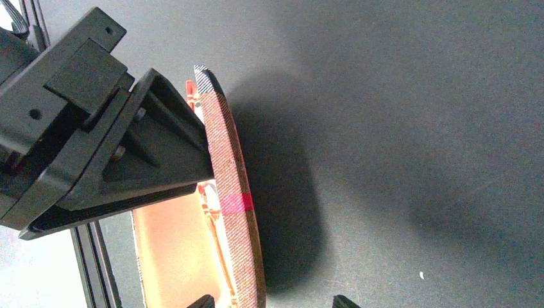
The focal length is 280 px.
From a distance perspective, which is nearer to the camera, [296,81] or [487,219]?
[487,219]

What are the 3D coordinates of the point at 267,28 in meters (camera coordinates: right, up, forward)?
(-0.002, 0.089, 0.198)

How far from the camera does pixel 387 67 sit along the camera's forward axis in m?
0.156

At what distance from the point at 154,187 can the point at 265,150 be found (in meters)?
0.086

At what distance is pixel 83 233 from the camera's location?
324mm

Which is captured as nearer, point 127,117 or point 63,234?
point 127,117

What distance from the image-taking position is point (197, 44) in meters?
0.235

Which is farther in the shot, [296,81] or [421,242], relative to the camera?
[296,81]

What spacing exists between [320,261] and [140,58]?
0.250 meters

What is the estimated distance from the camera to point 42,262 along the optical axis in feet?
1.252

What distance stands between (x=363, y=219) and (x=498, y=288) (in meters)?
0.065

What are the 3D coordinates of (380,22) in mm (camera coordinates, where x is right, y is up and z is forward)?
(63, 74, 159)

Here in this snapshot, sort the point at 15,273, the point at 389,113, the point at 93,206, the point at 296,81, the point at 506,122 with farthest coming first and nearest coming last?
1. the point at 15,273
2. the point at 296,81
3. the point at 389,113
4. the point at 506,122
5. the point at 93,206

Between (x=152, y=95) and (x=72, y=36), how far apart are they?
0.129 ft

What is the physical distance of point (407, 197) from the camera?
0.149 metres

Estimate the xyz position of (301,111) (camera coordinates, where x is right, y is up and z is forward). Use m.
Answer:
(0.020, 0.027, 0.183)

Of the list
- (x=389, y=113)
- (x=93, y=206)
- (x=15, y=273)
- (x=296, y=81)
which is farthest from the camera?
(x=15, y=273)

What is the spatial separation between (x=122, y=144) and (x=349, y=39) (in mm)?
138

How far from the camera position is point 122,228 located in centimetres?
28.4

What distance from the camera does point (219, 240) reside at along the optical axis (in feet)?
0.665

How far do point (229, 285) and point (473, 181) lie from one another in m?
0.163

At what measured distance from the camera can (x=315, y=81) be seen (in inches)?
7.01

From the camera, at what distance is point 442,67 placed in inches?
5.59
